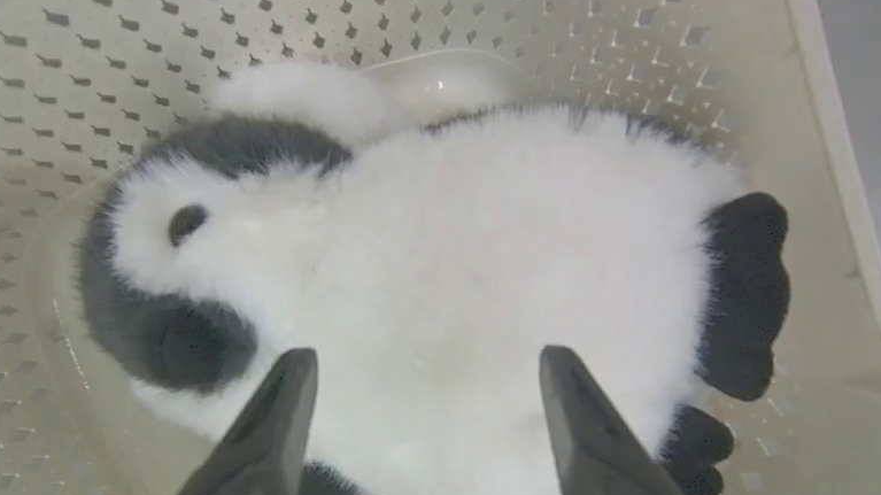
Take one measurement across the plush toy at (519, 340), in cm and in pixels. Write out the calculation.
Physical span ≈ 20.5 cm
Edge pixels: (78, 269), (769, 381)
Apparent span = sqrt((769 - 78)^2 + (381 - 269)^2) = 700 px
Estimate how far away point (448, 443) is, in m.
0.152
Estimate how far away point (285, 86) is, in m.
0.206
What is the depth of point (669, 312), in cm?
14.5
